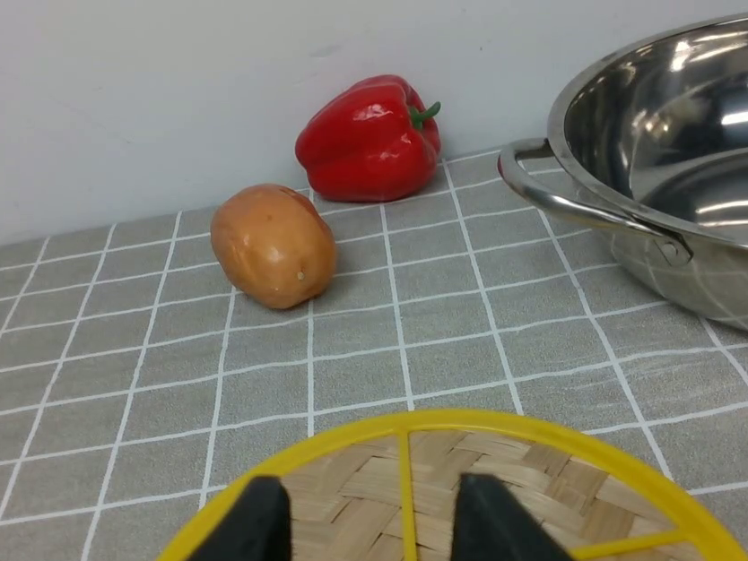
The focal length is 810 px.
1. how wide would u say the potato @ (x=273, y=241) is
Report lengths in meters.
0.058
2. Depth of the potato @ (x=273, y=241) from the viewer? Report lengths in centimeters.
39.4
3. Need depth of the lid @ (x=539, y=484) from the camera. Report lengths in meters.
0.286
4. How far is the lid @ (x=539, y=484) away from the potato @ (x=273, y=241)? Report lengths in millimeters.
180
